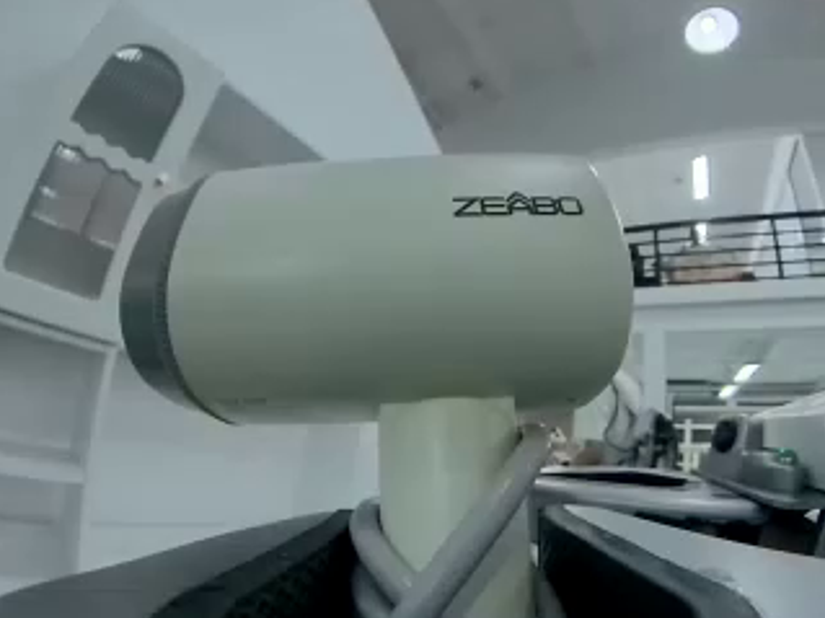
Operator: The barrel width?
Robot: My estimate is 2.2 inches.
